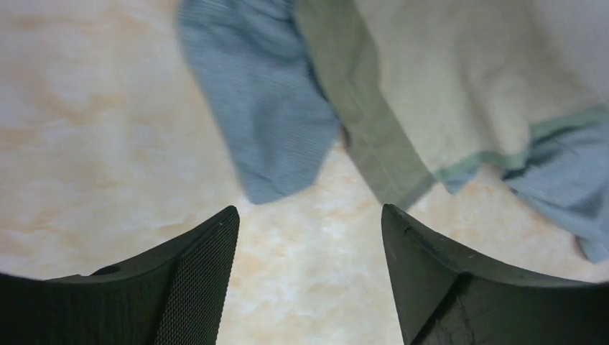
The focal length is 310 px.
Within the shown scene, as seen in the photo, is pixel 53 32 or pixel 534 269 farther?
pixel 534 269

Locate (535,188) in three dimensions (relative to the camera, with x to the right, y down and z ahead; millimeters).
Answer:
(213, 15, 290)

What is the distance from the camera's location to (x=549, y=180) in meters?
0.284

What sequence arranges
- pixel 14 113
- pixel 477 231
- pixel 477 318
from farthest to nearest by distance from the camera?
pixel 477 231
pixel 14 113
pixel 477 318

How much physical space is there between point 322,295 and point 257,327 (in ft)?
0.206

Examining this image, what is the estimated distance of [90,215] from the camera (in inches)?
8.54

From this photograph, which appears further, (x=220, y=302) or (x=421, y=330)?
(x=220, y=302)

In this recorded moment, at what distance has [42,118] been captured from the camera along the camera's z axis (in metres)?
0.201

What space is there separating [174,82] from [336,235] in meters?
0.181

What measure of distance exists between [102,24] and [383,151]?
0.226 meters

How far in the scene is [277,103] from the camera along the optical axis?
0.755 feet

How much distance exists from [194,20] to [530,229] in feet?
1.324

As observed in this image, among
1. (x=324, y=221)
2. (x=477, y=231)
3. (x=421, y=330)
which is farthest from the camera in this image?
(x=477, y=231)

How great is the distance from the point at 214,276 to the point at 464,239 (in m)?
0.294

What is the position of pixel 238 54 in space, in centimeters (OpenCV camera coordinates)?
(-5.0, -8.3, 21.9)

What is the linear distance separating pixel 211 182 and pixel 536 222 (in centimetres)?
36.4

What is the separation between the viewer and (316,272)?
27.8cm

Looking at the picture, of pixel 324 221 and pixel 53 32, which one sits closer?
pixel 53 32

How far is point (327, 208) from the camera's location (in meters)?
0.273

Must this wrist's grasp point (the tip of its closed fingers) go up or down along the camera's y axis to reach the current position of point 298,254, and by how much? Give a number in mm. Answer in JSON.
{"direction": "down", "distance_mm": 52}

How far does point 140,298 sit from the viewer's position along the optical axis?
0.213 feet

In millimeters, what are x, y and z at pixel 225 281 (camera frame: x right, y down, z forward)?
(-35, 45, 128)

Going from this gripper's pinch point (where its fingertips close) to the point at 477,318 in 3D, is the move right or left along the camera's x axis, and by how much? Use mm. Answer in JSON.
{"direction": "right", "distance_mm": 35}

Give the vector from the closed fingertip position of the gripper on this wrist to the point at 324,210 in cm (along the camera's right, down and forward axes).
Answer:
(1.3, 1.4, 12.3)

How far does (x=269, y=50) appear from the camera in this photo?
231mm

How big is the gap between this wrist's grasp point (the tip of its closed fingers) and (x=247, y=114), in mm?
109

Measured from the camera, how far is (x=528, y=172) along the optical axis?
27.9 centimetres
